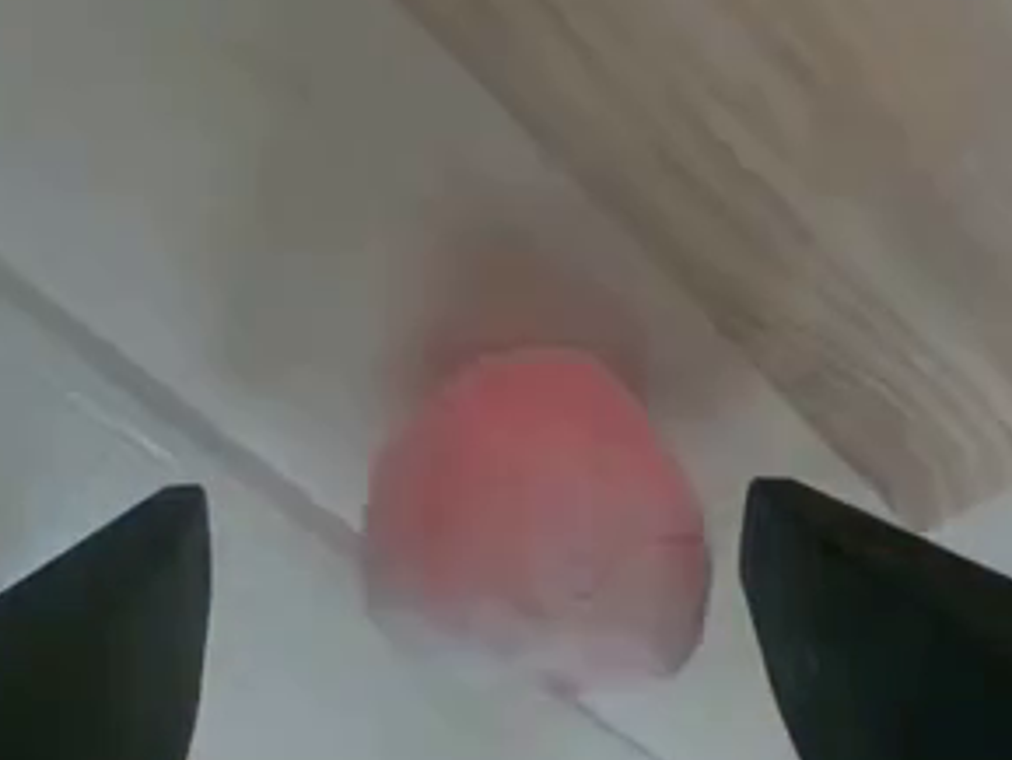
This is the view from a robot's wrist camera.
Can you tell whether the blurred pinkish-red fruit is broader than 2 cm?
yes
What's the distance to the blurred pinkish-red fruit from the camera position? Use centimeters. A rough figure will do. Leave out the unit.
10
